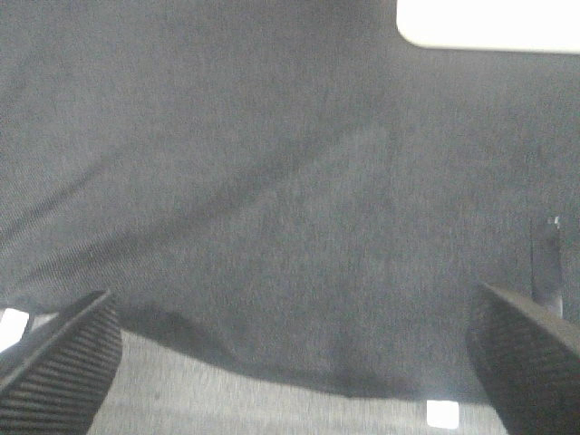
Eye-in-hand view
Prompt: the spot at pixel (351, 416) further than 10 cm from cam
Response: Yep.

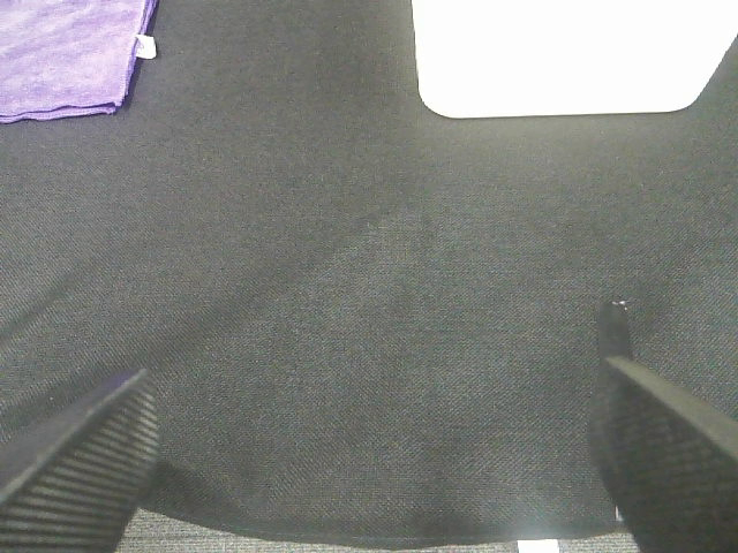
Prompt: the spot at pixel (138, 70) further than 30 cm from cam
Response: Yep.

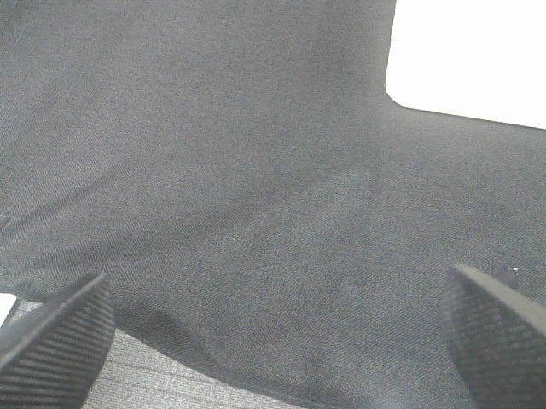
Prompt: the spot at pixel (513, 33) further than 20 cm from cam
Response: Yep.

